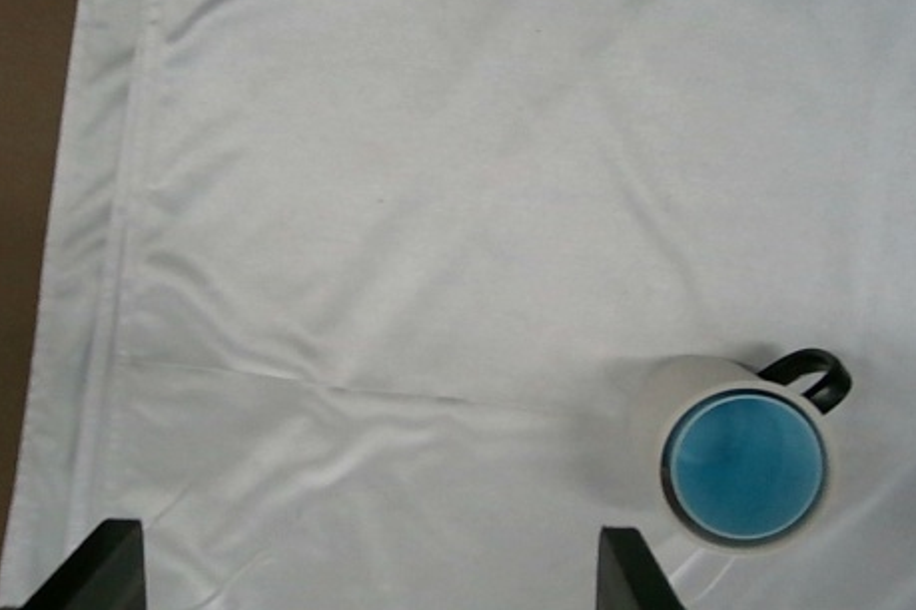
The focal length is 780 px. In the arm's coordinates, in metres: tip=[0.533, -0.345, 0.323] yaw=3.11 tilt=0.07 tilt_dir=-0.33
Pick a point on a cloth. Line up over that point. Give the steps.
Cloth: at (475, 110)
Spot straight below the gripper: (441, 333)
Error right in the image ≈ 0.024 m
Error up in the image ≈ 0.138 m
Image right, in the arm's axes = (cos(yaw), sin(yaw)) = (cos(3.11), sin(3.11)) = (-1.000, 0.032)
Image up, in the arm's axes = (-sin(yaw), cos(yaw)) = (-0.032, -1.000)
Move = error right · image right + error up · image up = 0.024 · (-1.000, 0.032) + 0.138 · (-0.032, -1.000) = (-0.028, -0.137) m
Target = tip + move = (0.533, -0.345) + (-0.028, -0.137) = (0.505, -0.482) m
Distance to move = √((-0.028)² + (-0.137)²) = 0.140 m
Lined up before the move (within 0.02 m)? 0.140 ≥ 0.02, so no
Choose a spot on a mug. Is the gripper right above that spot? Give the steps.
Mug: at (745, 469)
Spot straight below the gripper: (441, 333)
Error right in the image ≈ 0.170 m
Error up in the image ≈ -0.070 m
Image right, in the arm's axes = (cos(yaw), sin(yaw)) = (cos(3.11), sin(3.11)) = (-1.000, 0.032)
Image up, in the arm's axes = (-sin(yaw), cos(yaw)) = (-0.032, -1.000)
Move = error right · image right + error up · image up = 0.170 · (-1.000, 0.032) + (-0.070) · (-0.032, -1.000) = (-0.168, 0.075) m
Target = tip + move = (0.533, -0.345) + (-0.168, 0.075) = (0.365, -0.270) m
Distance to move = √((-0.168)² + 0.075²) = 0.184 m
Lined up (within 0.02 m)? 0.184 ≥ 0.02, so no
